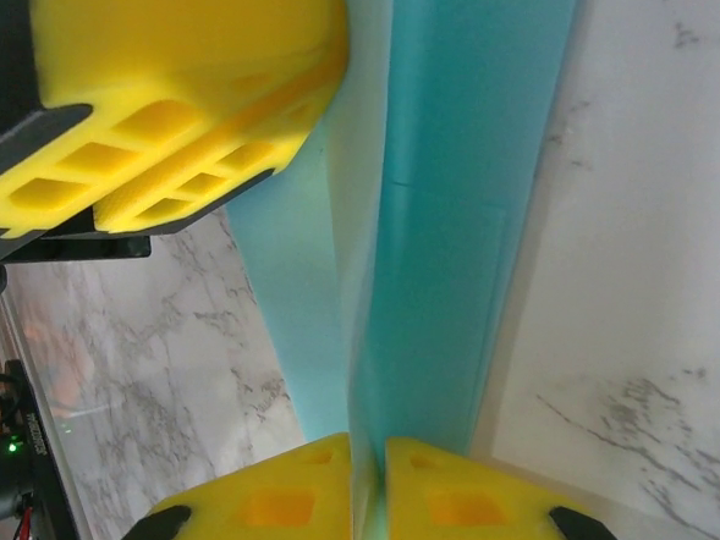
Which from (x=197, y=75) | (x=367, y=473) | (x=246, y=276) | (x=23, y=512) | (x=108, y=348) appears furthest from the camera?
(x=23, y=512)

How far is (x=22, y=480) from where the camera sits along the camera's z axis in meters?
0.350

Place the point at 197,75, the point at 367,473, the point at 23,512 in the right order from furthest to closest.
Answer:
the point at 23,512 > the point at 367,473 > the point at 197,75

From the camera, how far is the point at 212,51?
2.41 inches

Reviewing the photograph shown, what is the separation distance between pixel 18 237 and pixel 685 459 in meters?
0.108

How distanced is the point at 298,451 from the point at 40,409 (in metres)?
0.375

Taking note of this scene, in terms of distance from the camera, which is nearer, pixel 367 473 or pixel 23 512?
pixel 367 473

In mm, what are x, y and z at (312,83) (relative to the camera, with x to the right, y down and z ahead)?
(-8, -30, 79)

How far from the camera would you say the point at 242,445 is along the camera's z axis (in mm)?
144

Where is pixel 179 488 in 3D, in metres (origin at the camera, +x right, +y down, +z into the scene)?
(-0.068, 0.082, 0.181)

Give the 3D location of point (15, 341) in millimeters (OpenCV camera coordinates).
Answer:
(-311, 65, 438)

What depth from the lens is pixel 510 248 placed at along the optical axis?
0.249ft

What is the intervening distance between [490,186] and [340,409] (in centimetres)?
6.2

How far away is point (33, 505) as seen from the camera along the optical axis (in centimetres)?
35.4

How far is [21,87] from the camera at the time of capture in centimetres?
5.6

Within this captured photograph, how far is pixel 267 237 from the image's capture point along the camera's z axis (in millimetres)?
120

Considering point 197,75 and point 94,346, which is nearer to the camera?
point 197,75

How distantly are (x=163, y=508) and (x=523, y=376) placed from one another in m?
0.056

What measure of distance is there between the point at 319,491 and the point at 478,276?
0.135 ft

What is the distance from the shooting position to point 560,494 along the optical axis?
0.073 metres

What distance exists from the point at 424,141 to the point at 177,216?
0.059 meters

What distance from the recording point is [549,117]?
7.1 cm

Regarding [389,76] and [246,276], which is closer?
[389,76]
